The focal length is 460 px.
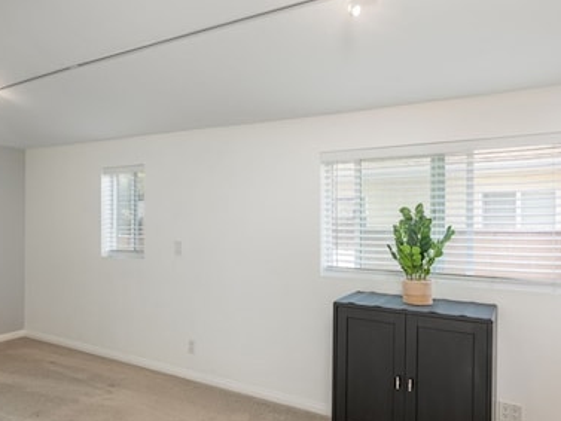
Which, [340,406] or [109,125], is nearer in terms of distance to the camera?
[340,406]

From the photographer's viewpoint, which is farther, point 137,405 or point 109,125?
point 109,125

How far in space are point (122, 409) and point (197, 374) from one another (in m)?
0.81

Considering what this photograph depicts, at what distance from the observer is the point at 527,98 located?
9.35ft

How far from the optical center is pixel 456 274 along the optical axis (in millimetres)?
3085

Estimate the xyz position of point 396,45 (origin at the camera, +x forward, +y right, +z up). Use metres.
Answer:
(2.60, 0.63, 0.91)

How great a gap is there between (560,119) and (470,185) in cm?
59

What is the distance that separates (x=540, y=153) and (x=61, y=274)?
465 cm

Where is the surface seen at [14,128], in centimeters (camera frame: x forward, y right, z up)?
(456, -279, 86)

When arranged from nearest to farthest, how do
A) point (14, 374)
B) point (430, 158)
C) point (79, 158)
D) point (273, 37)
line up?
point (273, 37)
point (430, 158)
point (14, 374)
point (79, 158)

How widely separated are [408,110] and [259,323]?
6.42 feet

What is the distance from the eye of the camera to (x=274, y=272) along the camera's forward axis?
362 cm

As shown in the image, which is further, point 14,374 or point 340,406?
point 14,374

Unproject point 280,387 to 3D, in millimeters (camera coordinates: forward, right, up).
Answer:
(3576, -9, -1398)

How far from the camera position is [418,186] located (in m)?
3.22

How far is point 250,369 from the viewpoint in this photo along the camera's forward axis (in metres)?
3.70

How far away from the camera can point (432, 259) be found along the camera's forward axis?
2761 millimetres

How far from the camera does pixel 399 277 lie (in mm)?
3206

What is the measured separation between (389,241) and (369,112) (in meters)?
0.92

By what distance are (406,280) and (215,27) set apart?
6.11 ft

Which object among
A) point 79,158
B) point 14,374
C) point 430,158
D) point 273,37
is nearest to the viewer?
point 273,37

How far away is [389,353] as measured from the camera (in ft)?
8.73

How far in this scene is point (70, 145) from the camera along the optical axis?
193 inches
